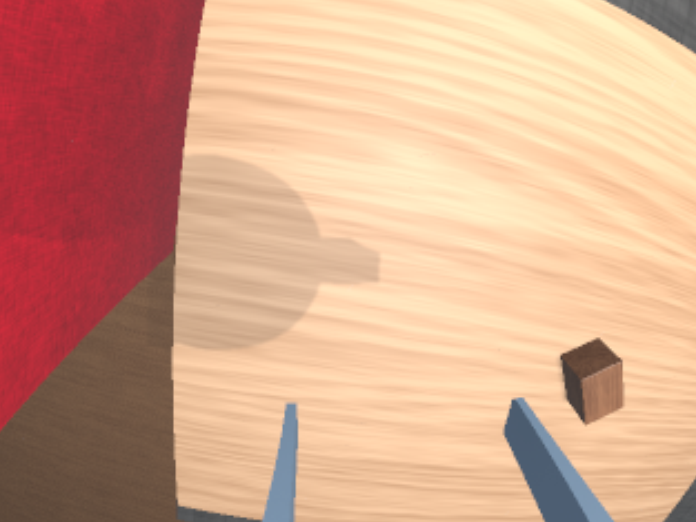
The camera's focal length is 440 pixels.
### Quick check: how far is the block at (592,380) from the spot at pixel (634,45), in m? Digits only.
0.225

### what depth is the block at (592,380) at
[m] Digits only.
0.260

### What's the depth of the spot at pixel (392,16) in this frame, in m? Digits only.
0.223

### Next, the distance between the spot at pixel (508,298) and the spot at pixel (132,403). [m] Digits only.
1.173

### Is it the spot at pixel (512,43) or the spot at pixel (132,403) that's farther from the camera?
spot at pixel (132,403)

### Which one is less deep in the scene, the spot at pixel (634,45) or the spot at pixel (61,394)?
spot at pixel (634,45)

